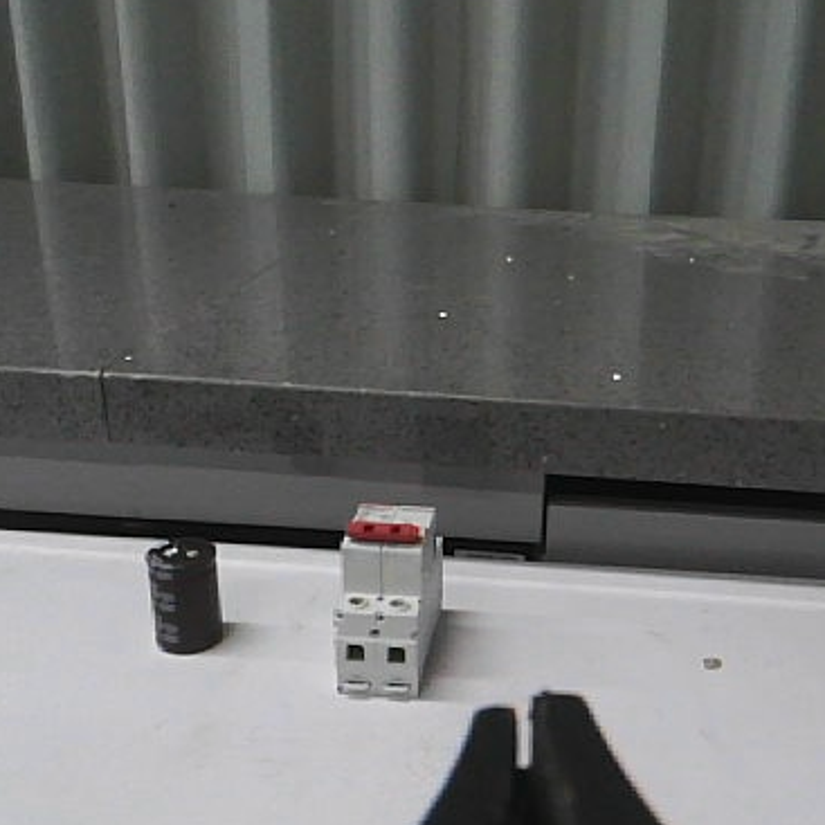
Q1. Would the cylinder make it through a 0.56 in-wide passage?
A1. no

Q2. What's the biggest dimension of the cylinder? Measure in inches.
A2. 2.1

